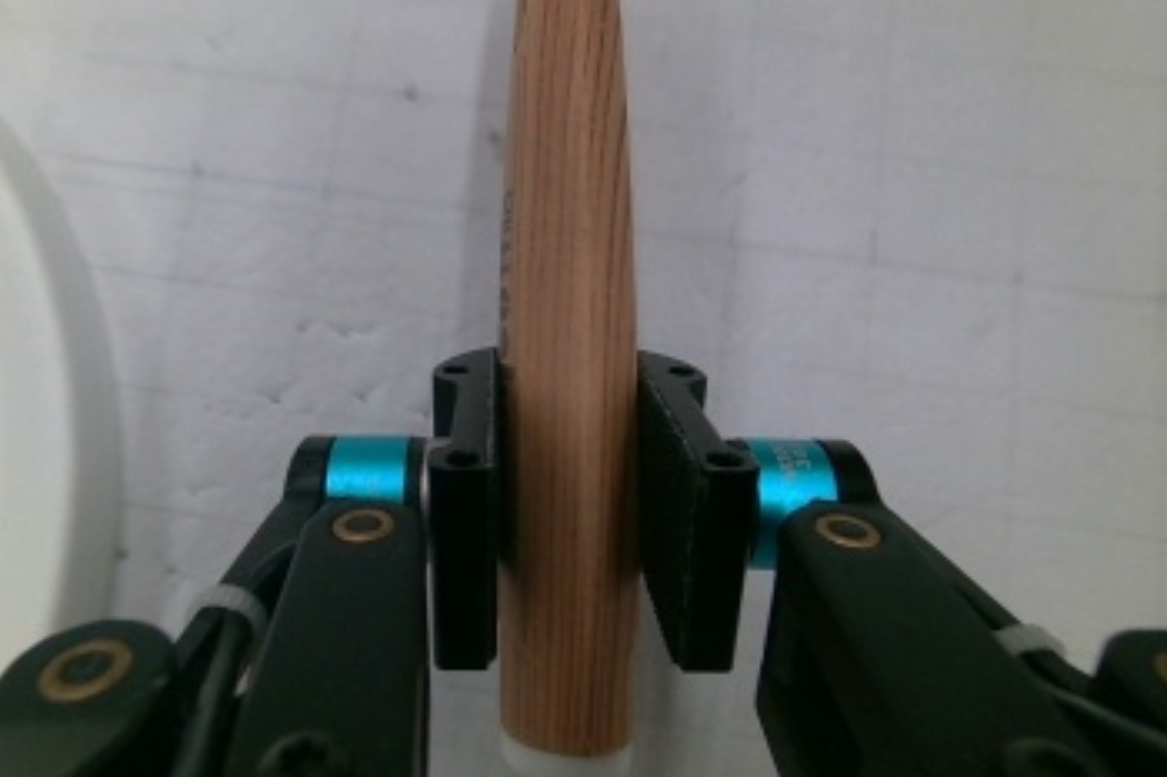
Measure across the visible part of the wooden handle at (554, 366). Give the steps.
Physical size: about 1.5 cm
Opposite edges: (505, 366), (635, 366)
Apparent size = 635 - 505 = 130 px
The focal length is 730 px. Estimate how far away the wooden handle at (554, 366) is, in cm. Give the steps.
Depth = focal length * physical size / apparent size = 730 * 1.5 / 130 = 8.4 cm
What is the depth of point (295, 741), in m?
0.045
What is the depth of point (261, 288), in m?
0.126
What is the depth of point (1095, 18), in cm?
12.7
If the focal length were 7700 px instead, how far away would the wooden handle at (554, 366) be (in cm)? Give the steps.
Depth = focal length * physical size / apparent size = 7700 * 1.5 / 130 = 88.8 cm
